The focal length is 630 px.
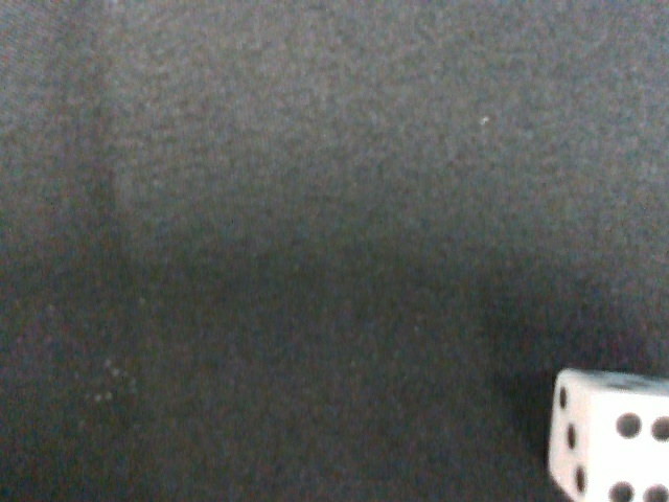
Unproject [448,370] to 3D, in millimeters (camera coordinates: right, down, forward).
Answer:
(16, 17, 92)

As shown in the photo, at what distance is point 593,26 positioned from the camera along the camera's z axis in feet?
0.303

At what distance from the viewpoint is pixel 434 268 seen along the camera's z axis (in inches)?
3.63

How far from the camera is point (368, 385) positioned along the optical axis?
0.092m

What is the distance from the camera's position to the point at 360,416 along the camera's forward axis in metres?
0.092

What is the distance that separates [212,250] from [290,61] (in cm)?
3.0

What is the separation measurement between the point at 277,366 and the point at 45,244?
0.038m

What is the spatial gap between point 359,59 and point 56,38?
0.044 m

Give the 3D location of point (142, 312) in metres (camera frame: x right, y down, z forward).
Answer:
(-0.028, 0.009, 0.092)

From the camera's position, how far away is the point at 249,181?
92 millimetres

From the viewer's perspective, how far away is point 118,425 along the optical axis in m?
0.092

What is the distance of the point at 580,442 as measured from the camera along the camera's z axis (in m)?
0.081

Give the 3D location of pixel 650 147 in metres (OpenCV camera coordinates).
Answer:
(0.045, -0.015, 0.092)

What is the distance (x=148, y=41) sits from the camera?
93 millimetres

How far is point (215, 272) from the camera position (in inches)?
3.63

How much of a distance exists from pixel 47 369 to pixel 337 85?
0.059 meters

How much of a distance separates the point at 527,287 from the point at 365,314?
0.078 feet
